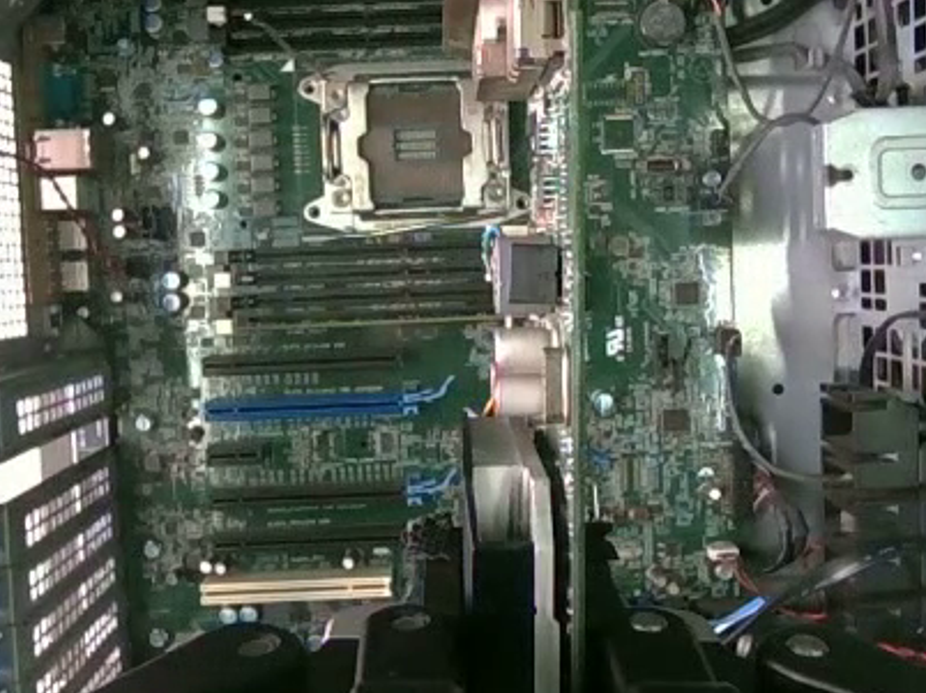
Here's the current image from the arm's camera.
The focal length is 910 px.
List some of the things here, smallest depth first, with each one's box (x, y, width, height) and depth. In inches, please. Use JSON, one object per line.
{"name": "black memory slot", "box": [203, 352, 202, 26], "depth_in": 16.1}
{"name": "blue expansion slot", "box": [205, 378, 249, 43], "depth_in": 16.2}

